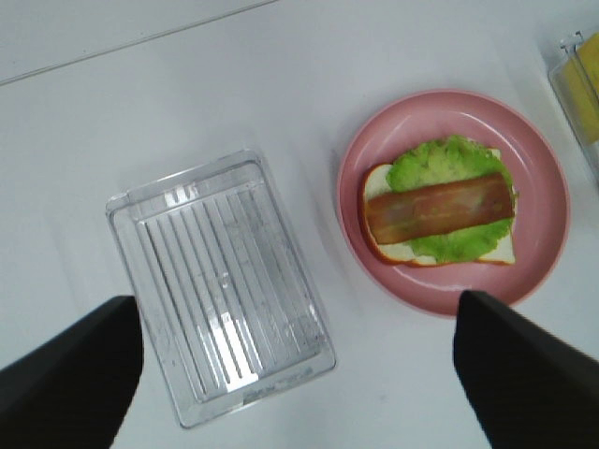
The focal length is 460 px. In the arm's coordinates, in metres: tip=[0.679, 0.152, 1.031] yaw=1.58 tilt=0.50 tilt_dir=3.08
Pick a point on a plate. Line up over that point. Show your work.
Plate: at (421, 117)
Going straight down, the gripper lands at: (277, 282)
Offset right in the picture ≈ 0.134 m
Offset up in the picture ≈ 0.157 m
Picture right, in the arm's axes = (cos(yaw), sin(yaw)) = (cos(1.58), sin(1.58)) = (-0.009, 1.000)
Picture up, in the arm's axes = (-sin(yaw), cos(yaw)) = (-1.000, -0.009)
Move = offset right × picture right + offset up × picture up = 0.134 × (-0.009, 1.000) + 0.157 × (-1.000, -0.009) = (-0.158, 0.133) m
Target = tip + move = (0.679, 0.152) + (-0.158, 0.133) = (0.521, 0.285) m
Distance to move = √((-0.158)² + 0.133²) = 0.207 m
Lined up already (within 0.02 m)? 0.207 ≥ 0.02, so no
